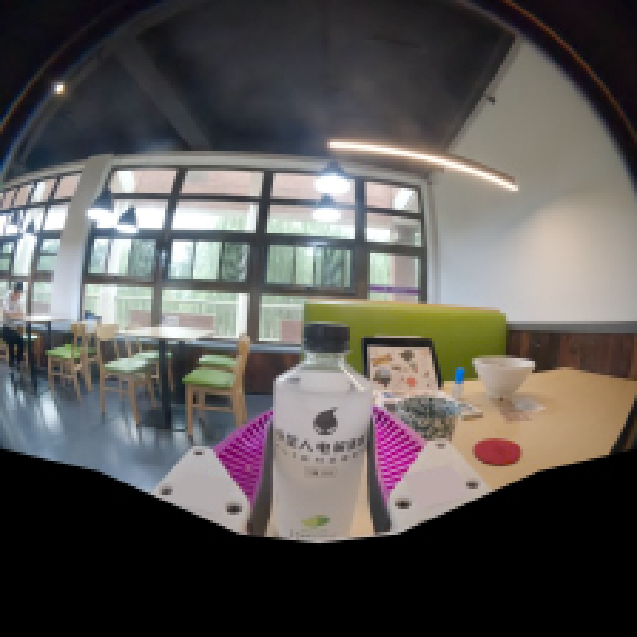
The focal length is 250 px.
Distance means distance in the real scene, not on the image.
[request] need distance the spot at pixel (x=425, y=430) to the spot at pixel (x=183, y=209)
A rough figure will do.
[reply] approx. 3.7 metres
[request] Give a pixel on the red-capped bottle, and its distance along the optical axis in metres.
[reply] not found
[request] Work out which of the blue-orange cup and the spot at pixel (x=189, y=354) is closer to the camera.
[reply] no blue-orange cup in view
[request] At which pixel can you see a white bowl-shaped cup, and how far away, in metres?
[reply] (x=504, y=373), 0.5 metres
